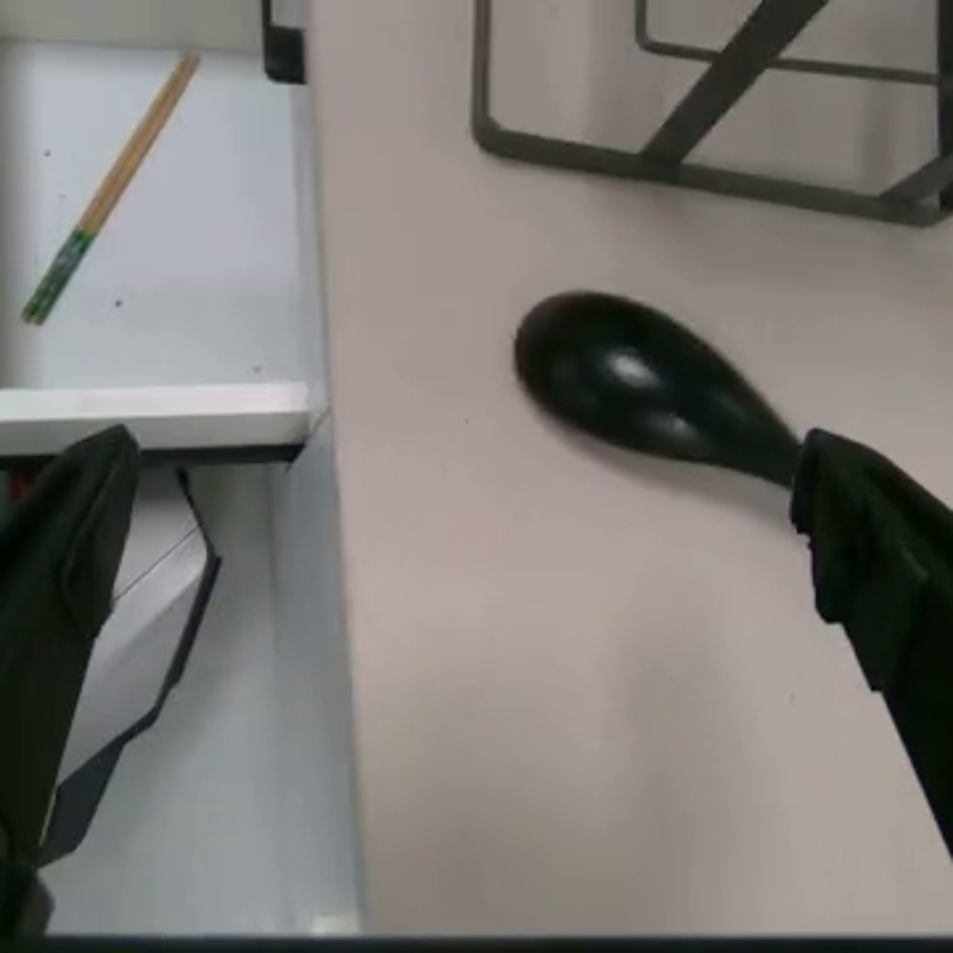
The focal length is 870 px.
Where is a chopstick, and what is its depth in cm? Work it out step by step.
Pixel: (112, 183)
Edge pixels: (30, 321), (194, 55)
Span in pixels = √((194 − 30)² + (321 − 55)²) = 312 px
Physical span ≈ 22.0 cm
Distance = focal length × physical span ÷ span in pixels = 870 × 22.0 ÷ 312 = 61.3 cm
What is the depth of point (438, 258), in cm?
20.5
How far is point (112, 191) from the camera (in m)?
0.61
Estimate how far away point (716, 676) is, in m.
0.21
